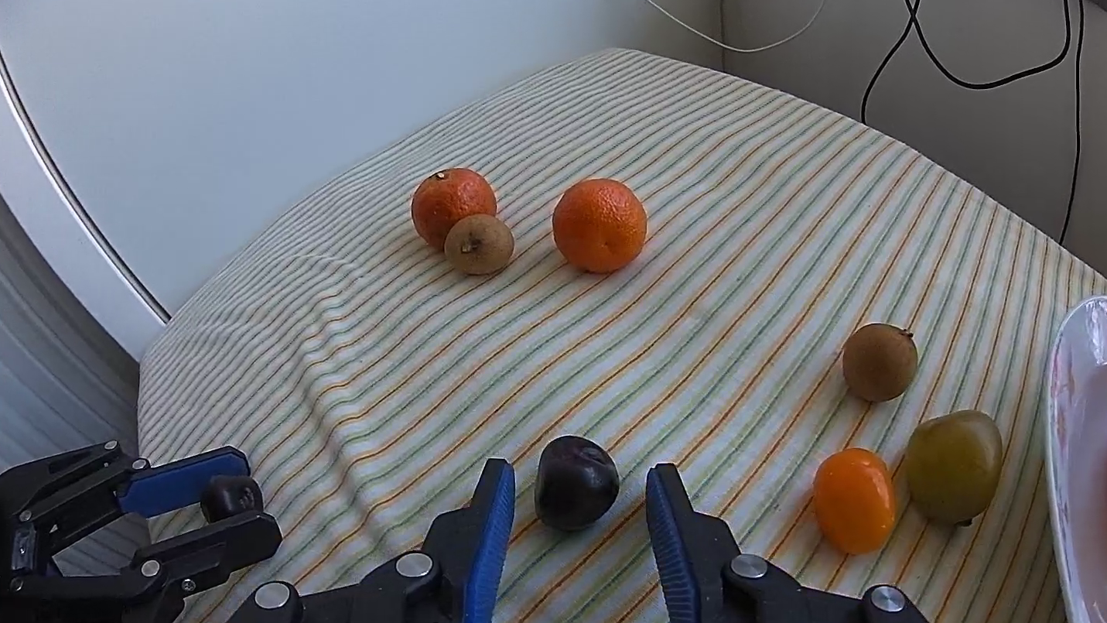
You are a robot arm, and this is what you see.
Estimate the distance from the camera to the greenish fruit at (956, 451). Answer in a sentence.
=> Looking through the camera, the greenish fruit at (956, 451) is about 9.5 centimeters away.
width of the orange at (599, 220)? Answer in a sentence.
=> The real-world width of the orange at (599, 220) is close to 3.6 centimeters.
How far from the camera would you say the kiwi at (879, 357) is? Answer in a sentence.
=> Measured from the camera, the kiwi at (879, 357) is 12.3 centimeters away.
